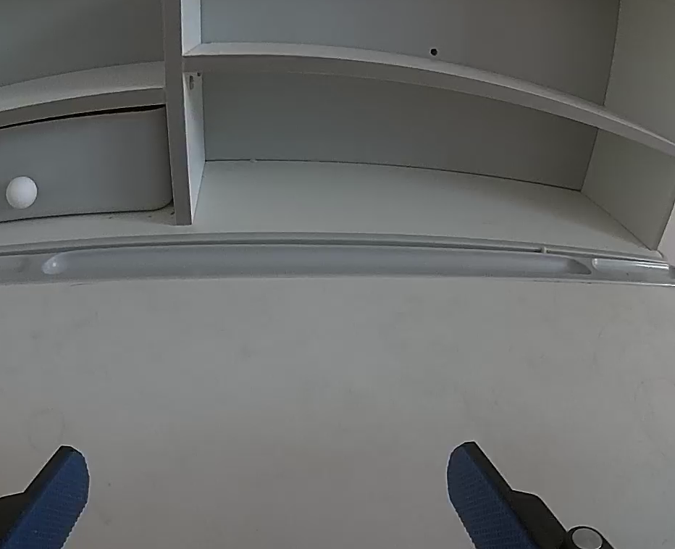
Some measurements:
Distance of the point at (381, 294) from the lens, in centimetres? No need to be exact.
roughly 28 cm
does the point at (179, 466) sit closer to the lens than the point at (165, 384) does
Reply YES or NO.
YES
Work out how far the point at (381, 294) is from the point at (165, 384). [centimetres] No need to be exact.
roughly 14 cm
I want to know how far the point at (357, 316) is from the camera. [centimetres] No need to be exact.
roughly 26 cm
does the point at (403, 376) exceed 10 cm in distance from the camera
Reply YES or NO.
YES
